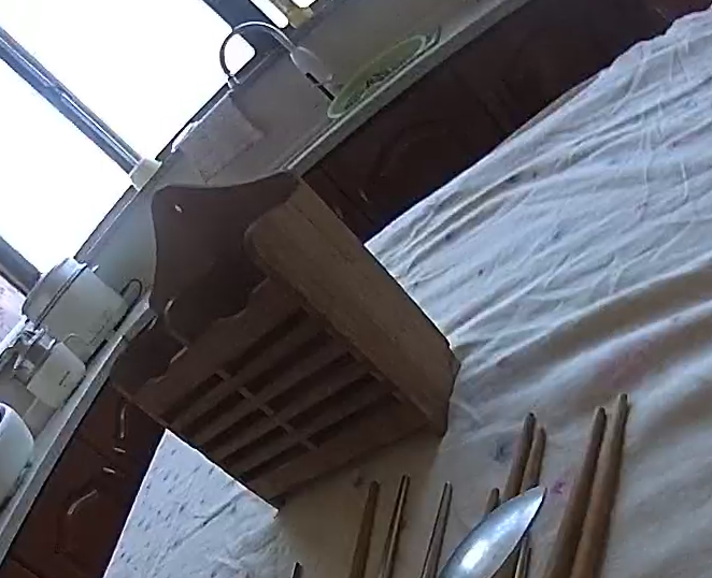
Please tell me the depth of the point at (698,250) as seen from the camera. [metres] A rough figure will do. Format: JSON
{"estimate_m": 0.3}
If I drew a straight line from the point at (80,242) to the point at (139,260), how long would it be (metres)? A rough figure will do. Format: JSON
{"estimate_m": 0.4}
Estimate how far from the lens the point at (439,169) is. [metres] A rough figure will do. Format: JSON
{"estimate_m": 1.4}
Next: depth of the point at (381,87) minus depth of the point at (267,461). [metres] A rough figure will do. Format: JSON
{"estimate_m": 1.0}
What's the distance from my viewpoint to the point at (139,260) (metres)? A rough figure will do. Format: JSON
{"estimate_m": 2.2}
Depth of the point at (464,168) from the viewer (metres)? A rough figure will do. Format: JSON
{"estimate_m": 1.4}
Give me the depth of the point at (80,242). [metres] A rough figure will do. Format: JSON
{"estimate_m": 2.4}
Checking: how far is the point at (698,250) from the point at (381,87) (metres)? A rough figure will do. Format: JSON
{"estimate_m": 1.2}
